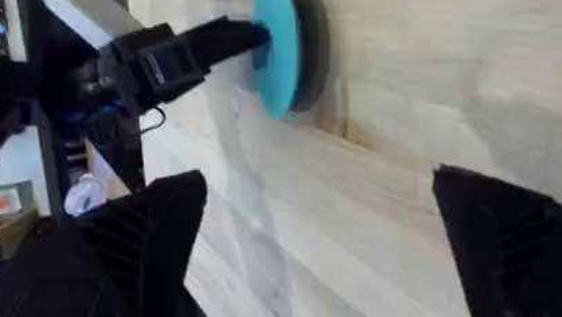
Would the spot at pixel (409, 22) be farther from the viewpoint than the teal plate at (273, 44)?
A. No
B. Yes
A. No
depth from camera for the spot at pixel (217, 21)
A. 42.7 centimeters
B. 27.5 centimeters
A. 42.7 centimeters
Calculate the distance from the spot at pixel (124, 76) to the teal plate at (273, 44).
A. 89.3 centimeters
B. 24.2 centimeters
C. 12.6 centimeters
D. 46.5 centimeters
C. 12.6 centimeters
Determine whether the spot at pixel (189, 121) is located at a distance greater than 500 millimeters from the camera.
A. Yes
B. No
A. Yes
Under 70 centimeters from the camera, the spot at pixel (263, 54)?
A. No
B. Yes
B. Yes
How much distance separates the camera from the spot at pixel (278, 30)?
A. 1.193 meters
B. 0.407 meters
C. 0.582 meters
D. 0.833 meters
B. 0.407 meters
